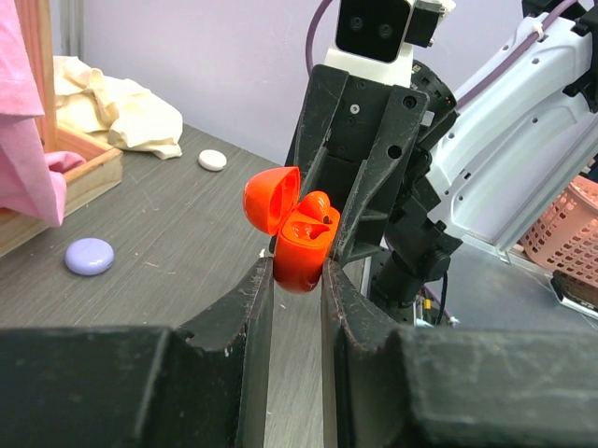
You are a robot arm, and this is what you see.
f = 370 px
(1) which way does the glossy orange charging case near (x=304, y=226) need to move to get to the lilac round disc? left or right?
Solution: Left.
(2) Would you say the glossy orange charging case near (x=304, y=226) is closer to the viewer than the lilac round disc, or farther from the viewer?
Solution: Closer.
